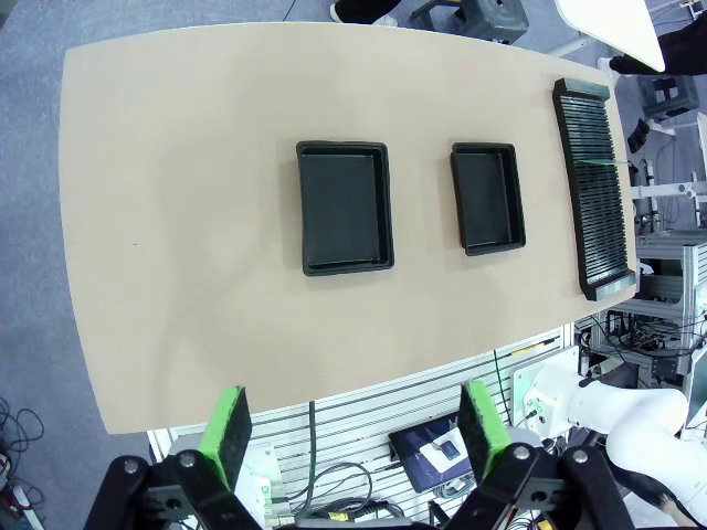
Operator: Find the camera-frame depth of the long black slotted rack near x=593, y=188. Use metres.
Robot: 0.749 m.
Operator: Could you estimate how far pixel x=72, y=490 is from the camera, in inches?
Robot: 46.2 in.
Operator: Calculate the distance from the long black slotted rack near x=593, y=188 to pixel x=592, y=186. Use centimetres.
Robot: 0.6 cm.
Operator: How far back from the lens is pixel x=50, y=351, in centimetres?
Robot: 114.9 cm.
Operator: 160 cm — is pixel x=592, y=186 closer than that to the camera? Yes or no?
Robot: Yes.
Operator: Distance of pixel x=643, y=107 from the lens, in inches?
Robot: 87.0 in.
